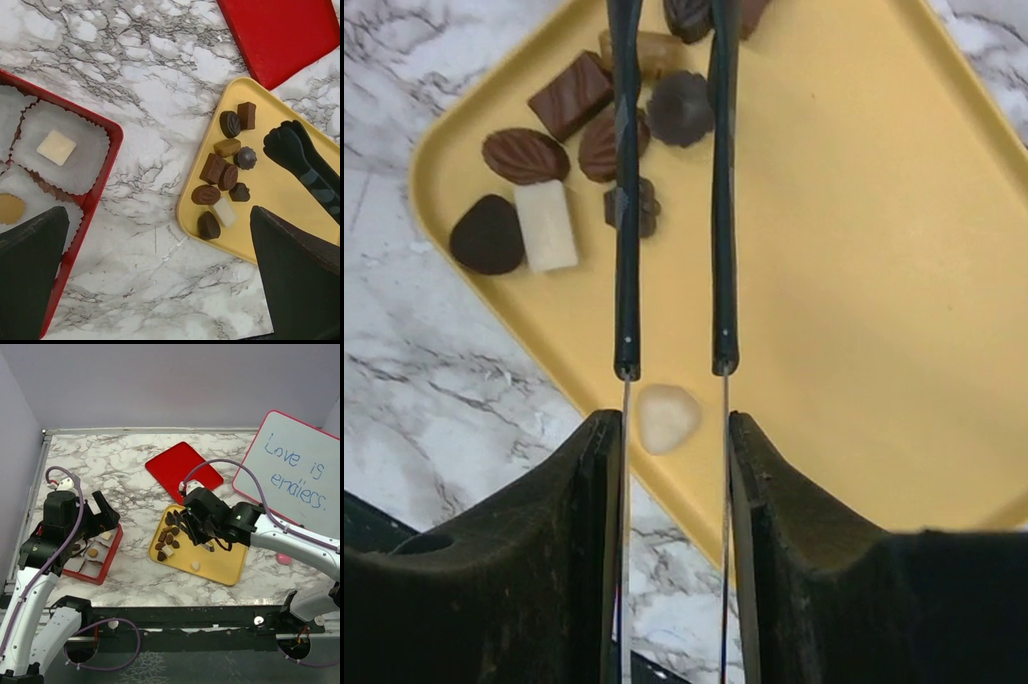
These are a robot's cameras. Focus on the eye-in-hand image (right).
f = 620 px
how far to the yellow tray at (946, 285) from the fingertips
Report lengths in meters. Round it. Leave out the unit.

0.18

